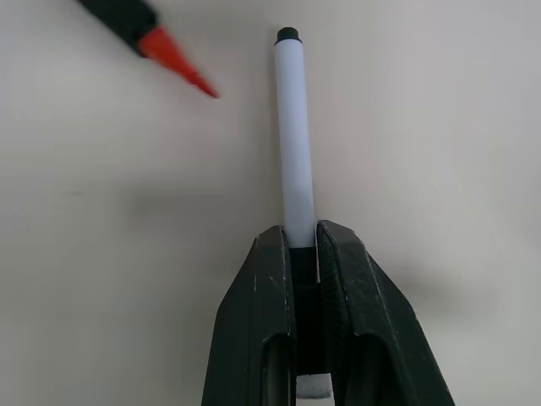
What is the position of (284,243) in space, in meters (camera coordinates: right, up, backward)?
(0.003, -0.009, -0.080)

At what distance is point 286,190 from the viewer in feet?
0.308

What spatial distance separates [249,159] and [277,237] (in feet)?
0.120

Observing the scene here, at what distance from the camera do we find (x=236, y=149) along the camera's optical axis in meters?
0.111

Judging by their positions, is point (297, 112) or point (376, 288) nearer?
point (376, 288)

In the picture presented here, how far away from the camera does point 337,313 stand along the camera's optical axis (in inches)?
2.50

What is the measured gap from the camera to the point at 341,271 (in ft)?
0.225

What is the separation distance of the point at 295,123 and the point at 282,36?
0.026 metres

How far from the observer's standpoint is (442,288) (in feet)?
0.369

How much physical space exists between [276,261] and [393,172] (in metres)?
0.064

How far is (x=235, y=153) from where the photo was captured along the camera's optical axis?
0.111m

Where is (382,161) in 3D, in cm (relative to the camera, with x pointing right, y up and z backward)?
(3.8, 1.4, -11.5)

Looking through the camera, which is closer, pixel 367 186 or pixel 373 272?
pixel 373 272

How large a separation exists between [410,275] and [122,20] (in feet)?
0.405

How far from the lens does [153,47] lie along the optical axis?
102 millimetres

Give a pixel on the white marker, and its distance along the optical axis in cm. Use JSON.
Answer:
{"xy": [293, 135], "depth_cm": 9.4}

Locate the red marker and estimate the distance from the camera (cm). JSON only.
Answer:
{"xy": [172, 64], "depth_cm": 10.1}

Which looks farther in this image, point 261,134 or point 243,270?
point 261,134

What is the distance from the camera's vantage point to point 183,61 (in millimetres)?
101
